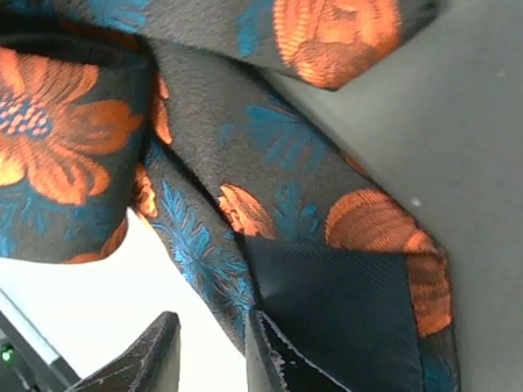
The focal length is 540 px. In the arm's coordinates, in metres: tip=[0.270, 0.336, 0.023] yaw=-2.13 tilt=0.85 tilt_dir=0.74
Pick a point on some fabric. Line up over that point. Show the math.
Fabric: at (42, 75)
Going straight down, the gripper lands at: (213, 321)
Gap right in the image ≈ -0.024 m
Gap up in the image ≈ 0.069 m
Image right, in the arm's axes = (cos(yaw), sin(yaw)) = (cos(-2.13), sin(-2.13)) = (-0.531, -0.848)
Image up, in the arm's axes = (-sin(yaw), cos(yaw)) = (0.848, -0.531)
Move = gap right × image right + gap up × image up = -0.024 × (-0.531, -0.848) + 0.069 × (0.848, -0.531) = (0.071, -0.016) m
Goal = tip + move = (0.270, 0.336) + (0.071, -0.016) = (0.341, 0.320) m
Distance to move = √(0.071² + (-0.016)²) = 0.073 m
Lined up to begin with (within 0.02 m)? 0.073 ≥ 0.02, so no
